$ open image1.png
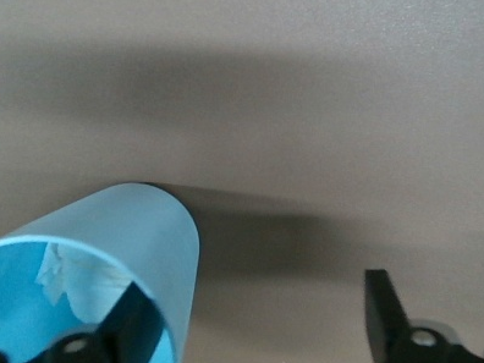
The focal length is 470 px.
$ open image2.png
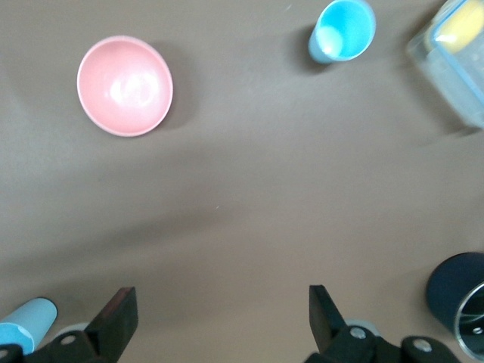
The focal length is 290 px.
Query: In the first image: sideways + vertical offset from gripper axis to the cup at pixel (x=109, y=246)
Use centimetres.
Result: Slide 4.6 centimeters left and 2.2 centimeters up.
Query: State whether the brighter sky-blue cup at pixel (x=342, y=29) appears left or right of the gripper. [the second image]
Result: Right, that's it.
